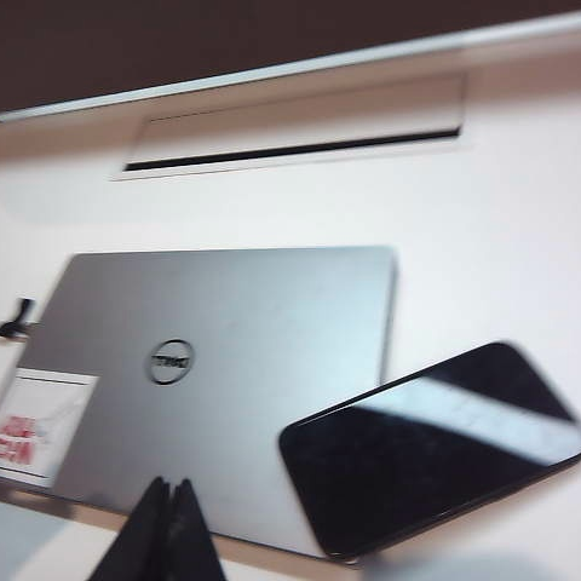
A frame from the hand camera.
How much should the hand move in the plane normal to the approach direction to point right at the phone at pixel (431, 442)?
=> Go 12.5 cm right and 16.2 cm down.
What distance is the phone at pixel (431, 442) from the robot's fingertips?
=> 26.4 cm away.
